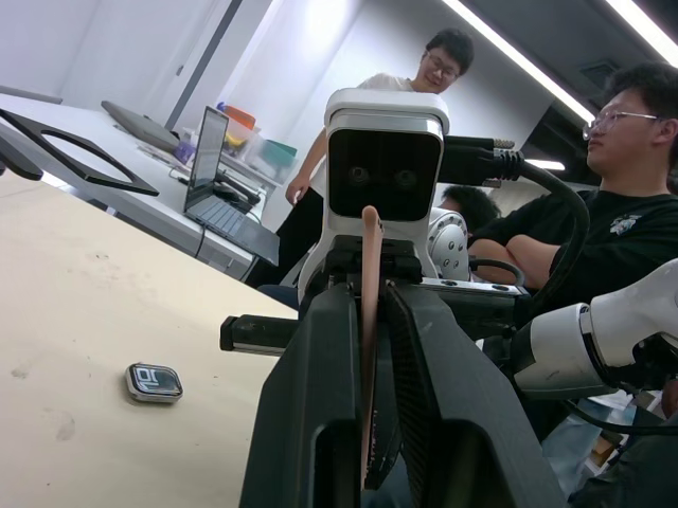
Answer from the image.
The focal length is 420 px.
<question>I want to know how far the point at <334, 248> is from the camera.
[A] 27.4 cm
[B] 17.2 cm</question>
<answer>[B] 17.2 cm</answer>
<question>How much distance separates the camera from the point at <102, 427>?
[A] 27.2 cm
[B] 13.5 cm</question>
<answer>[A] 27.2 cm</answer>
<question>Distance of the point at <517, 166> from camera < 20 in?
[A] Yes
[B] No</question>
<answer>[A] Yes</answer>
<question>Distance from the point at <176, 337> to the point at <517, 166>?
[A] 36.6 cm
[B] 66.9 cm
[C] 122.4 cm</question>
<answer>[A] 36.6 cm</answer>
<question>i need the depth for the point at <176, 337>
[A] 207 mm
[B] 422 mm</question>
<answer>[B] 422 mm</answer>
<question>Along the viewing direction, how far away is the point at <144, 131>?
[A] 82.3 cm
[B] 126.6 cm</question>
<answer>[B] 126.6 cm</answer>
